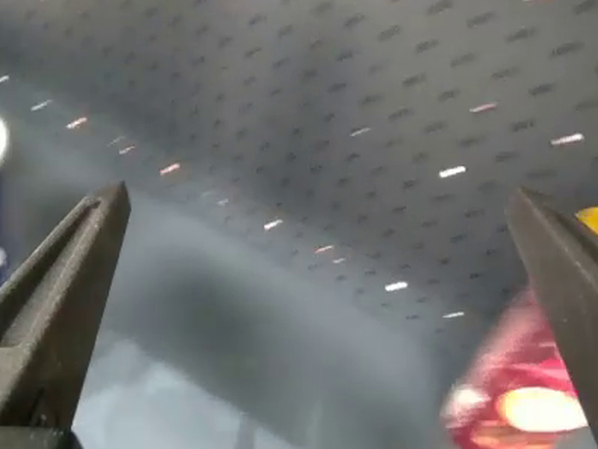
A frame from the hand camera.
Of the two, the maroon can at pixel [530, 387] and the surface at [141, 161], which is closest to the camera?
the maroon can at pixel [530, 387]
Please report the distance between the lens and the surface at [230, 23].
38.8 cm
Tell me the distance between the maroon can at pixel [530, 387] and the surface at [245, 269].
26.8 cm
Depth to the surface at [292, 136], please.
41.7 cm
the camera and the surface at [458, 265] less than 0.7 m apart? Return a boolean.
true
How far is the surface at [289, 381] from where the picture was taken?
40.9 cm
